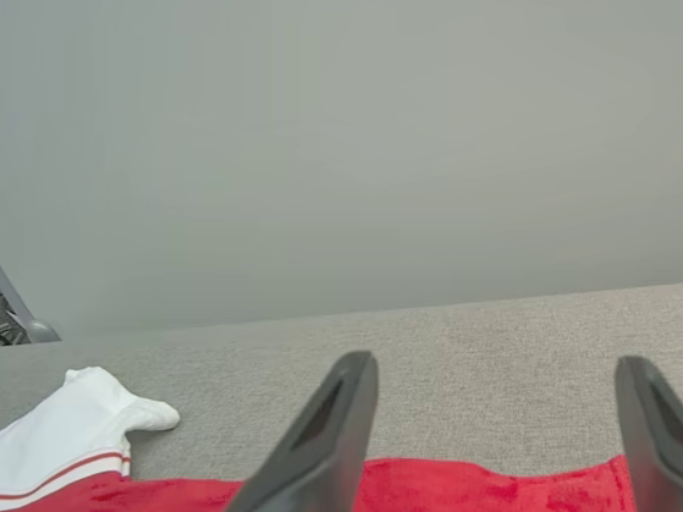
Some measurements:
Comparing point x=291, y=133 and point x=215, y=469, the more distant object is point x=291, y=133.
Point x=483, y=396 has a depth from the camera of thirty-two centimetres.
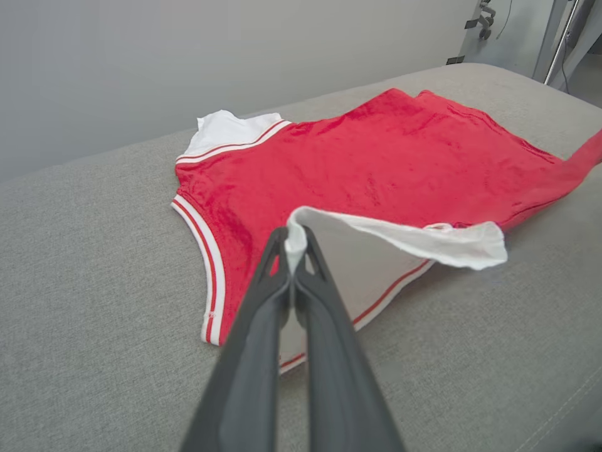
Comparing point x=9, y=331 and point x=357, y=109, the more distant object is point x=357, y=109.
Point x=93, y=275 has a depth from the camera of twenty-six centimetres.
